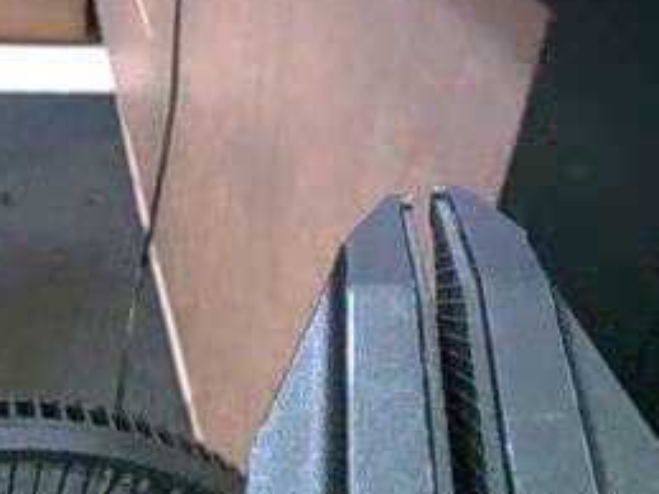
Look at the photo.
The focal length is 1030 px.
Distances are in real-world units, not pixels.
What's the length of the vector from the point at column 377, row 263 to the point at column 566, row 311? Approximately 1.6 cm.
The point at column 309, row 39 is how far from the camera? Approximately 75.6 cm.
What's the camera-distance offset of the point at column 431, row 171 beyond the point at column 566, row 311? Approximately 46.9 cm.
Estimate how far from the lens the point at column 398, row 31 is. Approximately 58.7 cm.
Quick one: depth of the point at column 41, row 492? Approximately 40.4 cm.
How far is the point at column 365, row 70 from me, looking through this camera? Approximately 63.9 cm.
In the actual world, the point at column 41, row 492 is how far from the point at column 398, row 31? Approximately 31.8 cm.
